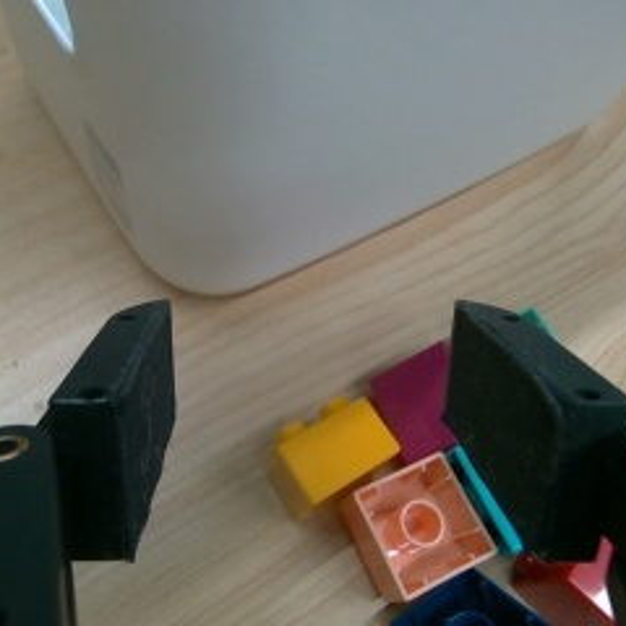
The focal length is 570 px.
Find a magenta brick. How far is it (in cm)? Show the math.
Pixel: (413, 392)
Edge pixels: (405, 361), (448, 447)
Span in the image = √((448 − 405)² + (447 − 361)²) = 96 px
Physical span ≈ 3.0 cm
Depth = focal length × physical span / span in the image = 570 × 3.0 / 96 = 17.8 cm
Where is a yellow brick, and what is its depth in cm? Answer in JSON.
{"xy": [335, 452], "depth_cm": 16.1}
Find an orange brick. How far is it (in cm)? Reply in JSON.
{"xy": [418, 517], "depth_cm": 16.9}
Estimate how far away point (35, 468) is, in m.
0.064
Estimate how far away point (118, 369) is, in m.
0.079
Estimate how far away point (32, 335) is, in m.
0.202
